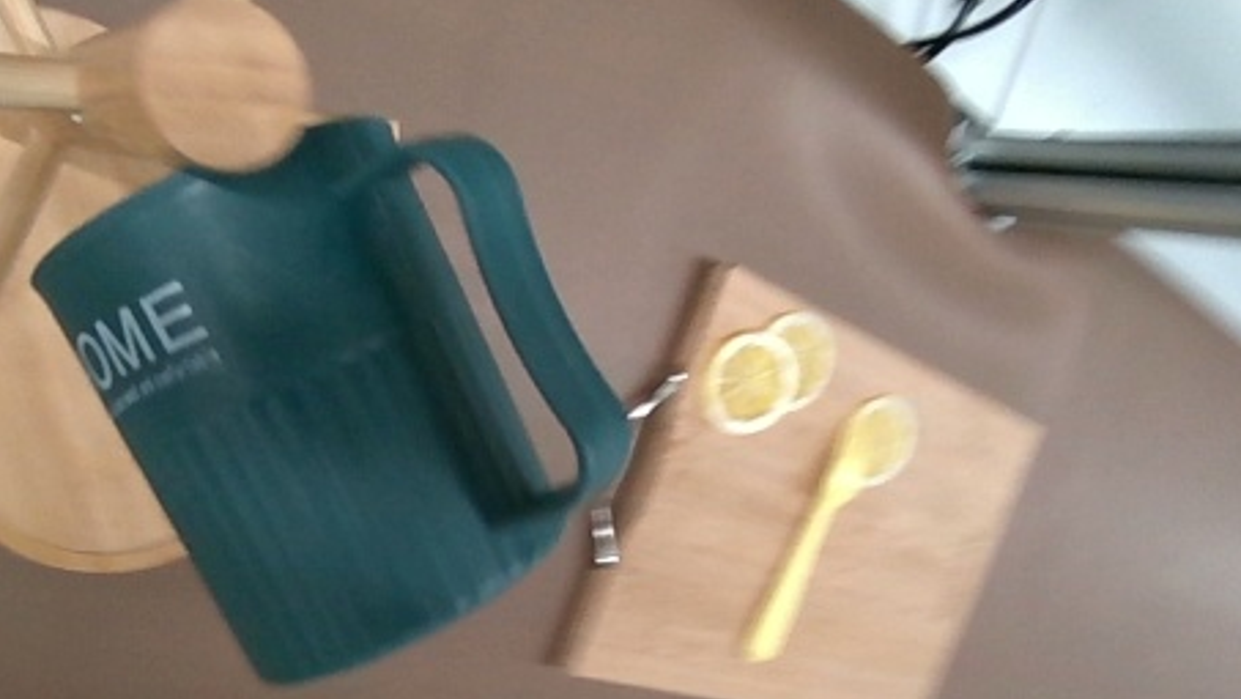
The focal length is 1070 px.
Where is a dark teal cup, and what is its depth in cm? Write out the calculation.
Position in the image: (272, 327)
Edges: (154, 488), (543, 264)
Size in pixels = √((543 − 154)² + (488 − 264)²) = 449 px
Actual size ≈ 8.5 cm
Distance from the camera = focal length × actual size ÷ size in pixels = 1070 × 8.5 ÷ 449 = 20.3 cm
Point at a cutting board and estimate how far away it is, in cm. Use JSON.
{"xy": [710, 511], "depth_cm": 60.6}
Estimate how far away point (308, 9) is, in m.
0.433
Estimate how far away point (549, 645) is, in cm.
59.0
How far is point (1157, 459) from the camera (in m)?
0.893
